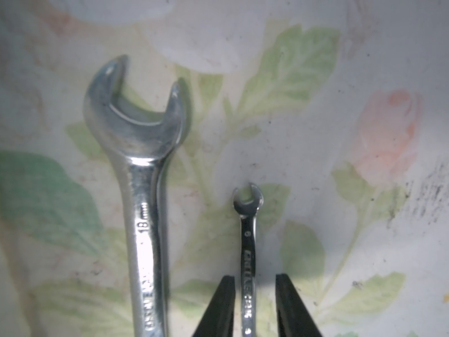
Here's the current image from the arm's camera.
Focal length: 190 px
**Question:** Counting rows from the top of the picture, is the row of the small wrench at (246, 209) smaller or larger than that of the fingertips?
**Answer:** The row number is smaller for the small wrench at (246, 209).

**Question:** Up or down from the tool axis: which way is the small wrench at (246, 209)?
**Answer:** You'd move up.

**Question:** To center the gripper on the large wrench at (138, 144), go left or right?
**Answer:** From what I can see, left.

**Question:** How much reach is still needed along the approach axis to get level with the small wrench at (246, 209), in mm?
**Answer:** 14 millimetres forward.

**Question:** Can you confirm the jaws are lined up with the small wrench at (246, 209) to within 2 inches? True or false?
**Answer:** True

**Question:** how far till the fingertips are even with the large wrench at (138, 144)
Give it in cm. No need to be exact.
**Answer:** 1 centimetre ahead.

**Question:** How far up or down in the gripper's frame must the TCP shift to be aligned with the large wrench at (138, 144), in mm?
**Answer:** Go 63 millimetres up.

